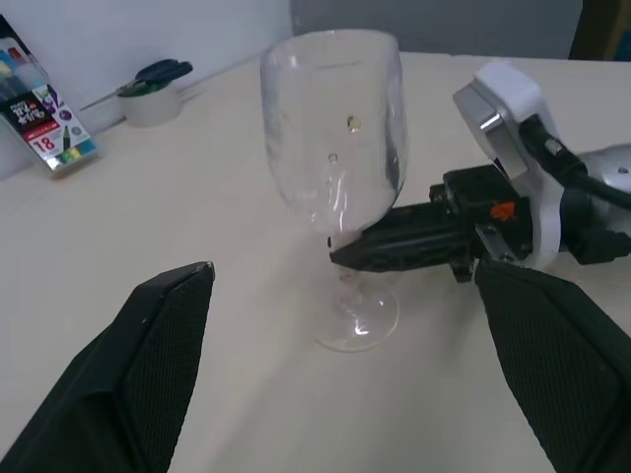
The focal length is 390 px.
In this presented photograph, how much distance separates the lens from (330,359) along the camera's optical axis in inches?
10.45

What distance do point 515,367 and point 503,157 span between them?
0.12 meters

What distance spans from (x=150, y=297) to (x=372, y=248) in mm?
153

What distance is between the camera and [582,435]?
0.07 meters

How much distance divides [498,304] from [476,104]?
0.12m

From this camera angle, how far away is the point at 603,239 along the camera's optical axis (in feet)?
0.63

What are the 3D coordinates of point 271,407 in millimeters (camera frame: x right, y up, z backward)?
(-29, -107, -245)

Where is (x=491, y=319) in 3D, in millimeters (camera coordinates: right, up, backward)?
(42, -20, -95)

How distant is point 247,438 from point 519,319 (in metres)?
0.20

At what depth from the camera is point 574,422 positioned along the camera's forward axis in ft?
0.22

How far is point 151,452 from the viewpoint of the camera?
0.07m

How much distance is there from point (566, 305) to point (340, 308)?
9.03 inches

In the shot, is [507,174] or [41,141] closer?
[507,174]

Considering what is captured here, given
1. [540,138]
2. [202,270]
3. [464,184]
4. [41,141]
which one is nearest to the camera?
[202,270]

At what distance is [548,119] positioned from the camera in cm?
16.5

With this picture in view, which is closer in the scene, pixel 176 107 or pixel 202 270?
pixel 202 270

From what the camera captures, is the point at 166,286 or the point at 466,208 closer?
the point at 166,286

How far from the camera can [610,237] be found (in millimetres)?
193

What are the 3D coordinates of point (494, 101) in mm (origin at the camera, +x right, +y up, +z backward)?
(76, 59, -168)

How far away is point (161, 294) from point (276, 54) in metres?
0.12

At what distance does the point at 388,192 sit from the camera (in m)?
0.18

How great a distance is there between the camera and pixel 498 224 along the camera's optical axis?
0.656 ft

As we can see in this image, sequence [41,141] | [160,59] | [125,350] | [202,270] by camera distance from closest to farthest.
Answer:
[125,350] < [202,270] < [41,141] < [160,59]
